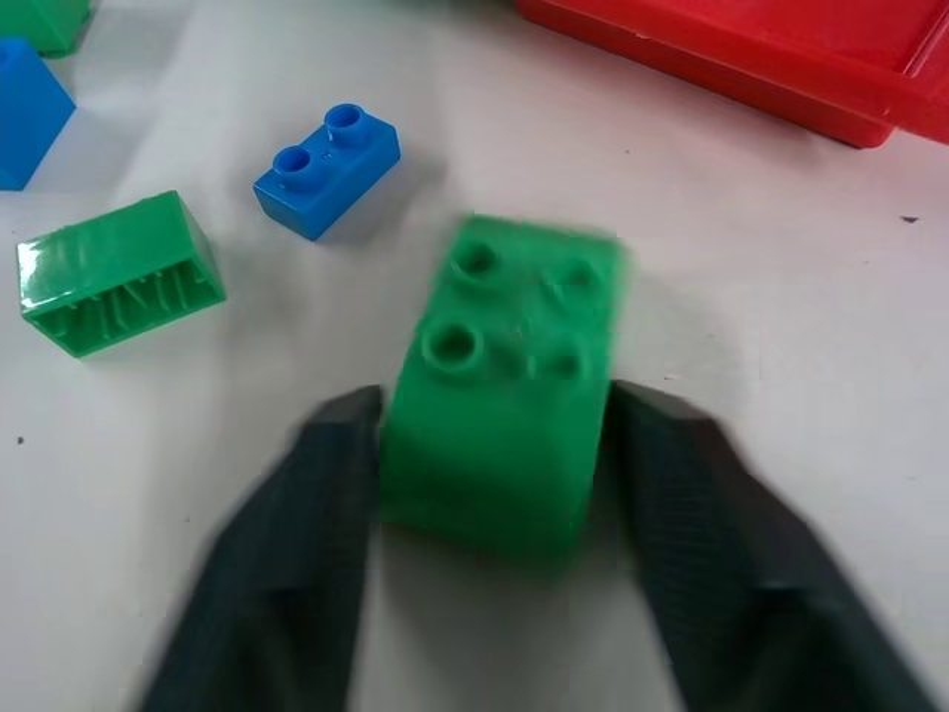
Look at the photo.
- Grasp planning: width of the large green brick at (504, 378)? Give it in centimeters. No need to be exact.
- 3 cm
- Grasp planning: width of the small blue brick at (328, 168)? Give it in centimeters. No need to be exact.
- 2 cm
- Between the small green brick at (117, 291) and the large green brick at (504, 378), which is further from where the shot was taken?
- The small green brick
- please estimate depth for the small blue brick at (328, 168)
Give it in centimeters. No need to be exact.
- 14 cm
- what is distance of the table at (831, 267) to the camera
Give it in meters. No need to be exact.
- 0.12 m
